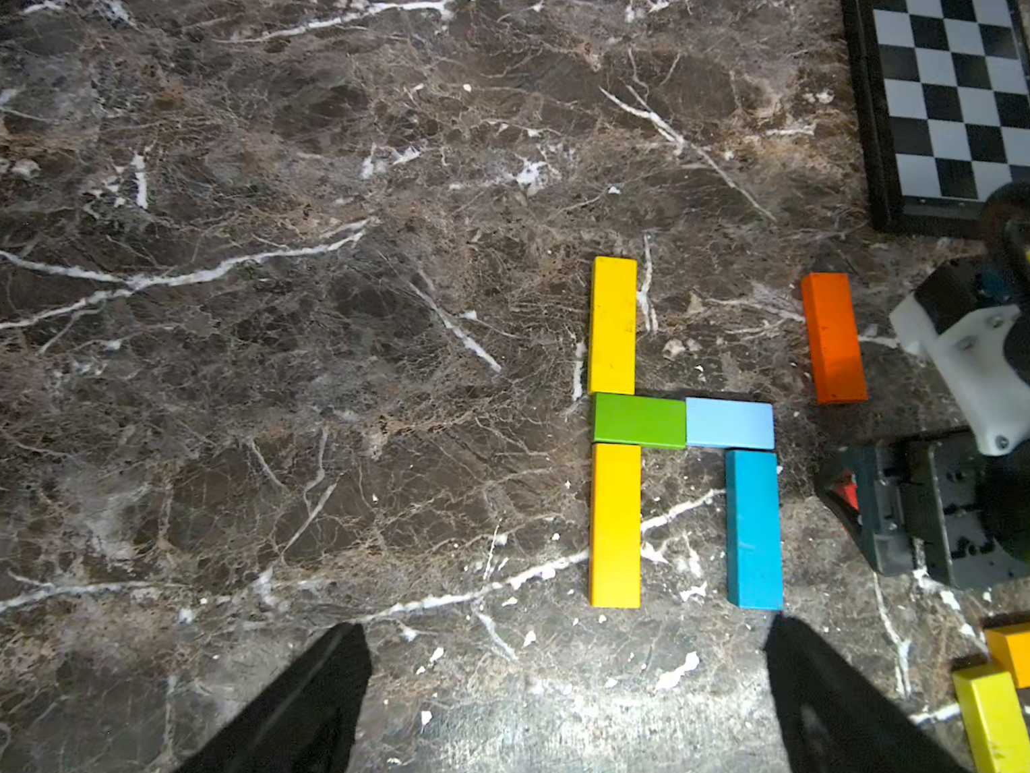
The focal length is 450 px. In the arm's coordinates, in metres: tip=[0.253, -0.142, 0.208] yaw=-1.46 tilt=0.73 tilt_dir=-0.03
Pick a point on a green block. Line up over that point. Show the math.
Green block: pixel (640, 421)
Spot straight below the gripper: (522, 553)
Error right in the image ~ 0.074 m
Error up in the image ~ 0.075 m
Image right, in the arm's axes = (cos(yaw), sin(yaw)) = (cos(-1.46), sin(-1.46)) = (0.111, -0.994)
Image up, in the arm's axes = (-sin(yaw), cos(yaw)) = (0.994, 0.111)
Move = error right * image right + error up * image up = 0.074 * (0.111, -0.994) + 0.075 * (0.994, 0.111) = (0.083, -0.065) m
New position = tip + move = (0.253, -0.142) + (0.083, -0.065) = (0.336, -0.207) m
Distance to move = sqrt(0.083**2 + (-0.065)**2) = 0.105 m
Lined up to begin with (within 0.02 m)? 0.105 >= 0.02, so no
